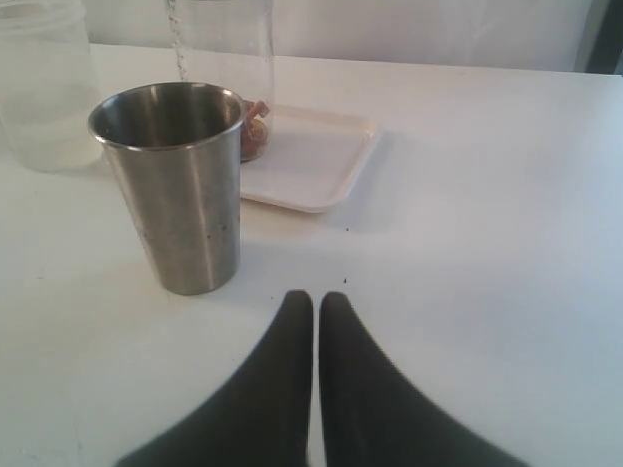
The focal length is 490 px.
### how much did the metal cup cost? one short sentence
i can't tell the cup's price from a photo.

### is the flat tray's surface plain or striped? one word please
plain

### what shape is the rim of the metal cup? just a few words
round, like a circle

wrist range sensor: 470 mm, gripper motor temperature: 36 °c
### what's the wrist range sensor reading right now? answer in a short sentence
the wrist range sensor reads 470 mm.

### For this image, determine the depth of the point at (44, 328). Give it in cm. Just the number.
31.9

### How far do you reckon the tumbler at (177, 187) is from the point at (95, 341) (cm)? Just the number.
11.8

